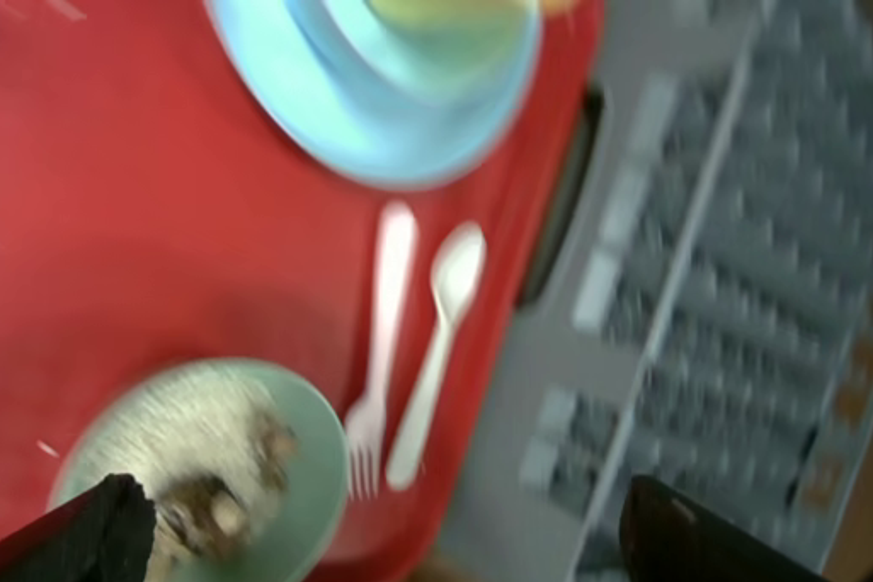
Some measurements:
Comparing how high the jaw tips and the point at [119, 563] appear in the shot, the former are higher.
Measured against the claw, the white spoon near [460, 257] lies right.
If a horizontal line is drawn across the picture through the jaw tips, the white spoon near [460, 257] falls above it.
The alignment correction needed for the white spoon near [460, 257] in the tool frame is 0.043 m right and 0.041 m down.
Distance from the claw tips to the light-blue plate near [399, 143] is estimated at 0.221 m.
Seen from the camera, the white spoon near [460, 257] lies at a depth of 0.317 m.
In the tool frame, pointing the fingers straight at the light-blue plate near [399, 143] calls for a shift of 0.007 m right and 0.023 m up.
